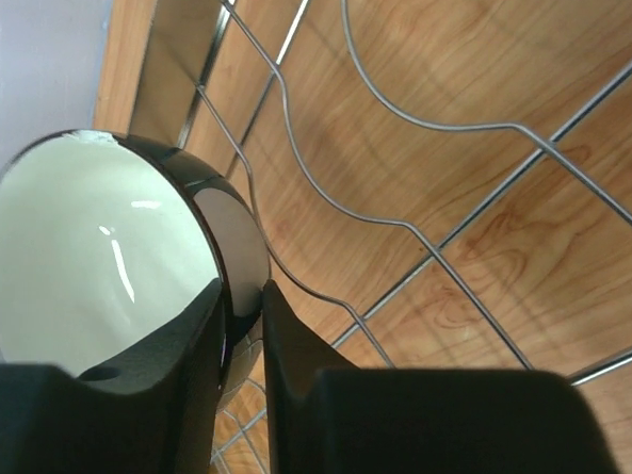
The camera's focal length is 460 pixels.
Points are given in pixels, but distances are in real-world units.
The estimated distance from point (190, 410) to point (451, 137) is 13.1 centimeters.
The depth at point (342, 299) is 22.6 centimeters.
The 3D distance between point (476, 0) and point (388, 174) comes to 6.8 centimeters.
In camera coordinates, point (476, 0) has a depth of 15.1 centimeters.
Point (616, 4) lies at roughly 12.6 centimeters from the camera.
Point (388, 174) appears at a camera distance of 19.1 centimeters.
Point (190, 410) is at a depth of 7.5 centimeters.
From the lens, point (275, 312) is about 10.9 centimeters away.
